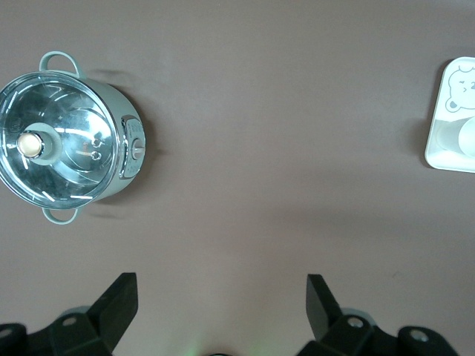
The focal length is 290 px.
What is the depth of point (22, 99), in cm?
50.1
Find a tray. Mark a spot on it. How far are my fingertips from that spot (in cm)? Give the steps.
Where the fingertips would meet: pixel (221, 289), depth ≈ 16.4 cm
Tray: pixel (445, 103), depth ≈ 57.8 cm
Forward = object depth − fingertip depth = 57.8 − 16.4 = 41.4 cm
Right of the fingertips ≈ 42.8 cm
Down from the fingertips ≈ -22.0 cm
Straight-line distance = √(forward² + right² + down²) = √(41.4² + 42.8² + (-22.0)²) = 63.5 cm
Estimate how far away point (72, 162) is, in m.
0.546
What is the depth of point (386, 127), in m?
0.596
